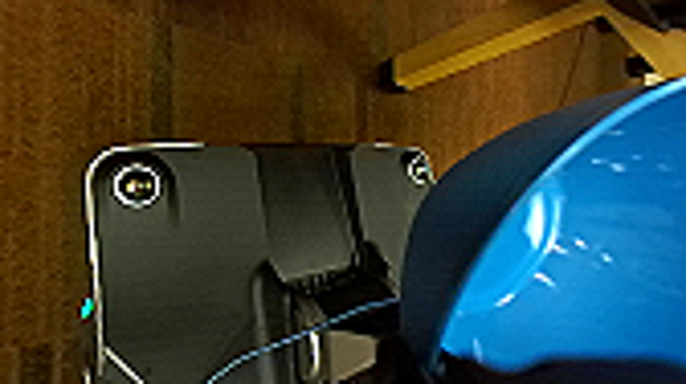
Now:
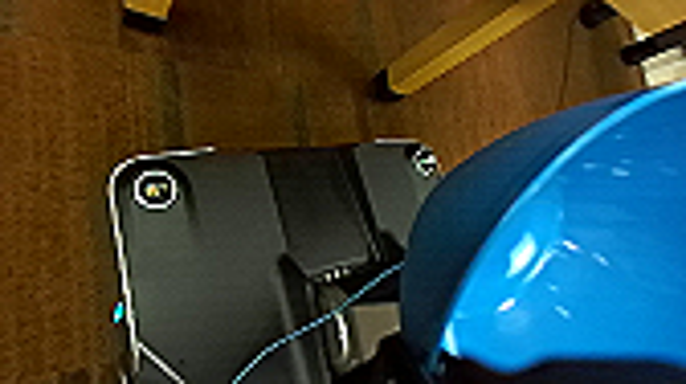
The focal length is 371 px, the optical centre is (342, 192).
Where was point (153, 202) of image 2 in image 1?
[133, 198]
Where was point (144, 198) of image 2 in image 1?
[124, 193]
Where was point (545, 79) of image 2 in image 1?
[550, 83]
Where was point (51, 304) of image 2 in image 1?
[15, 276]
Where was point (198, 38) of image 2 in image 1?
[197, 1]
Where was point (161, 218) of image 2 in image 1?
[140, 216]
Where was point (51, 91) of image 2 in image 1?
[28, 45]
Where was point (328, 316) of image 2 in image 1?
[303, 334]
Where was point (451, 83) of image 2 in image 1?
[456, 79]
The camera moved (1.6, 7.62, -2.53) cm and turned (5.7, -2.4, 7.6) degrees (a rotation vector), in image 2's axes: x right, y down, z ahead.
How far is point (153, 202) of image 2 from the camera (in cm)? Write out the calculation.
In image 1: (133, 198)
Lens distortion: small
Corrected for the turn = (133, 198) rotated by (-5.7, 2.4, -7.6) degrees = (156, 261)
Parallax in y = 261 - 202 = 59 px
Pixels from centre = 261 - 192 = 69 px
Depth = (focal length * move down - pixels from centre * move ahead) / parallax = (371 * 7.62 - 69 * (-2.53)) / 59 = (2827.02 - (-174.57)) / 59 = 3001.59 / 59 = 50.9 cm
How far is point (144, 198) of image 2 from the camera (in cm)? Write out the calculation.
In image 1: (124, 193)
Lens distortion: small
Corrected for the turn = (124, 193) rotated by (-5.7, 2.4, -7.6) degrees = (147, 257)
Parallax in y = 257 - 198 = 59 px
Pixels from centre = 257 - 192 = 65 px
Depth = (focal length * move down - pixels from centre * move ahead) / parallax = (371 * 7.62 - 65 * (-2.53)) / 59 = (2827.02 - (-164.45)) / 59 = 2991.47 / 59 = 50.7 cm
